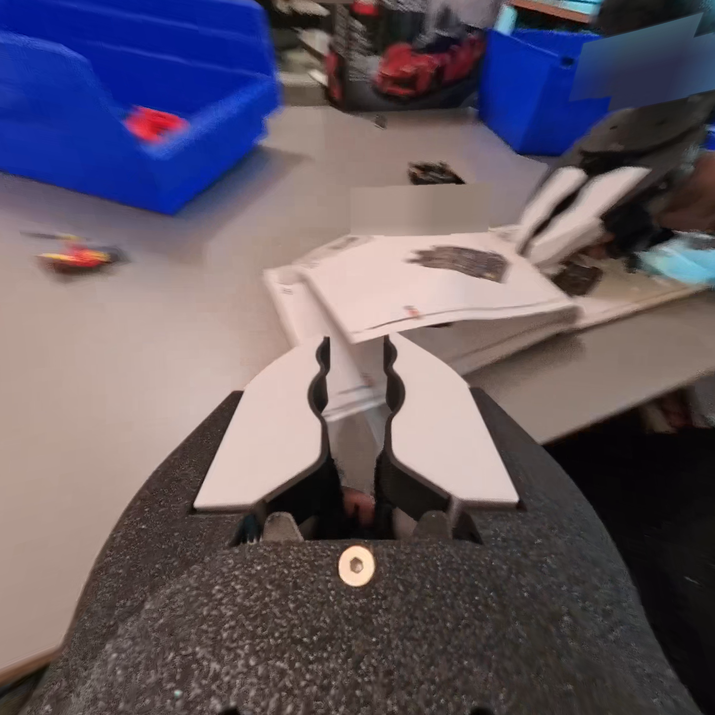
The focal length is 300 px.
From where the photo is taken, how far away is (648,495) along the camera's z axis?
16.4 cm

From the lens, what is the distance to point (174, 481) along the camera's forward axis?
2.67 inches

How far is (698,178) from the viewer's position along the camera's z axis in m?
0.21

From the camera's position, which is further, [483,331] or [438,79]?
[438,79]

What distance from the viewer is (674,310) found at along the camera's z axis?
0.791 ft

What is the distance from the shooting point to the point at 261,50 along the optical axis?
300mm

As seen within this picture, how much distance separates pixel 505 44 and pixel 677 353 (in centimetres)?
48.7

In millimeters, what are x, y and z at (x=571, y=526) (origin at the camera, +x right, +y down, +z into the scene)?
(42, 33, 58)

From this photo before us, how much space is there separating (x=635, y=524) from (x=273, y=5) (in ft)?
6.94

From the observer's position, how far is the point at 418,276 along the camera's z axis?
176mm

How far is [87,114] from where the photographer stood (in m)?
0.19

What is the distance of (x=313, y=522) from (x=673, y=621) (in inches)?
6.22

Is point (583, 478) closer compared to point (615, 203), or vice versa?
point (583, 478)

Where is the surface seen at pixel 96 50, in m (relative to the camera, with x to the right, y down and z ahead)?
(-0.296, -0.348, 0.340)

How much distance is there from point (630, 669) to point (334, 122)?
561 mm

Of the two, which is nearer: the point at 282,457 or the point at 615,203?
the point at 282,457

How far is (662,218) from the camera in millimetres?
236
